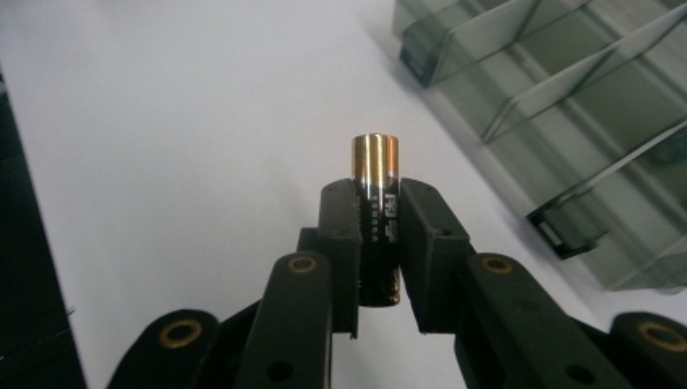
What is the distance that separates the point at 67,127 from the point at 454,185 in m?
0.23

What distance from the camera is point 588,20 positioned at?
0.748ft

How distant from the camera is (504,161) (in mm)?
190

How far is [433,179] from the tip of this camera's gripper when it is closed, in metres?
0.09

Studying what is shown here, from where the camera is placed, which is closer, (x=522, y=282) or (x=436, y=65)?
(x=522, y=282)

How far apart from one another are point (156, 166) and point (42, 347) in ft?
0.34

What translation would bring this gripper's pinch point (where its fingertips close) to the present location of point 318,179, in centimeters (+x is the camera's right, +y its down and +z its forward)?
(-2.2, -1.5, 8.5)

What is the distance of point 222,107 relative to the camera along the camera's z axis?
8.43 inches

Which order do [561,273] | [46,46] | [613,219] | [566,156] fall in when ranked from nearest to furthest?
1. [613,219]
2. [561,273]
3. [566,156]
4. [46,46]

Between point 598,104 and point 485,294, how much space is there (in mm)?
188

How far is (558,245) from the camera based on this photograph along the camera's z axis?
0.564 ft

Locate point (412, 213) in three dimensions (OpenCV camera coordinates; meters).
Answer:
(0.018, 0.005, 0.090)

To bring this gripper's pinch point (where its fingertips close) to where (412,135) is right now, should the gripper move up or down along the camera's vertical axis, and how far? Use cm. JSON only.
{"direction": "up", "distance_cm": 4.1}

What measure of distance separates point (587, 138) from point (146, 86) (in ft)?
0.87

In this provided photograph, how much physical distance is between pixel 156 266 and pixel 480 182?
0.18 meters

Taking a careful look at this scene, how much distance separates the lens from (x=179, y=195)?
0.640 feet

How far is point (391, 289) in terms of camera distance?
98mm

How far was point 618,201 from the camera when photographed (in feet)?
0.61

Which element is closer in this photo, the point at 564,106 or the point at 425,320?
the point at 425,320

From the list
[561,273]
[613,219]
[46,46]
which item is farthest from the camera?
[46,46]

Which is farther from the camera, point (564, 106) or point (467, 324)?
point (564, 106)

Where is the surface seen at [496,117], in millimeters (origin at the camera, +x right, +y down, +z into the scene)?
(76, -38, 173)

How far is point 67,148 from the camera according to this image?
0.21 metres

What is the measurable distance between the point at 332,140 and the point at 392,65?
0.06 meters

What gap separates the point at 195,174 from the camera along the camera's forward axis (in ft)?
0.65

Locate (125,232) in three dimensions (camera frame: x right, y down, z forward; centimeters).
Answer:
(-11.7, 2.1, 18.8)

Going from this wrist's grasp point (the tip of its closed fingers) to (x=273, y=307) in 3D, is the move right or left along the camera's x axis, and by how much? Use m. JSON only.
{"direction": "left", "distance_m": 0.021}
